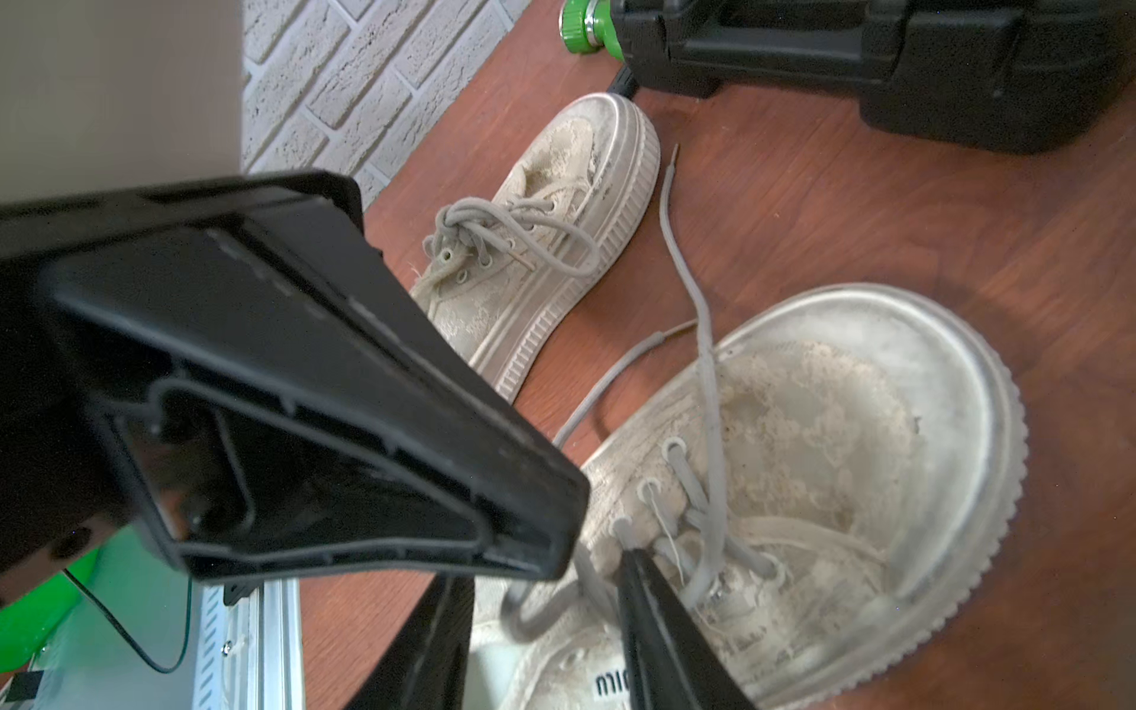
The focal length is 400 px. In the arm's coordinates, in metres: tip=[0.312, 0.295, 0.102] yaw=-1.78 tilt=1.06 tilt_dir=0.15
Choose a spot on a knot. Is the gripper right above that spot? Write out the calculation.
Knot: at (457, 223)
Where the gripper would land: (609, 577)
Gap right in the picture ≈ -0.069 m
Gap up in the picture ≈ 0.155 m
Picture right, in the arm's axes = (cos(yaw), sin(yaw)) = (cos(-1.78), sin(-1.78)) = (-0.208, -0.978)
Picture up, in the arm's axes = (-sin(yaw), cos(yaw)) = (0.978, -0.208)
Move = gap right * picture right + gap up * picture up = -0.069 * (-0.208, -0.978) + 0.155 * (0.978, -0.208) = (0.166, 0.035) m
New position = tip + move = (0.312, 0.295) + (0.166, 0.035) = (0.478, 0.330) m
Length of the move = sqrt(0.166^2 + 0.035^2) = 0.170 m
Lined up (within 0.02 m)? 0.170 >= 0.02, so no
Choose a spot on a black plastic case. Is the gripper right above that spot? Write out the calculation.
Black plastic case: at (922, 74)
Where the gripper would land: (609, 577)
Gap right in the picture ≈ 0.129 m
Gap up in the picture ≈ 0.154 m
Picture right, in the arm's axes = (cos(yaw), sin(yaw)) = (cos(-1.78), sin(-1.78)) = (-0.208, -0.978)
Picture up, in the arm's axes = (-sin(yaw), cos(yaw)) = (0.978, -0.208)
Move = gap right * picture right + gap up * picture up = 0.129 * (-0.208, -0.978) + 0.154 * (0.978, -0.208) = (0.124, -0.158) m
New position = tip + move = (0.312, 0.295) + (0.124, -0.158) = (0.436, 0.137) m
Length of the move = sqrt(0.124^2 + (-0.158)^2) = 0.201 m
Lined up (within 0.02 m)? 0.201 >= 0.02, so no
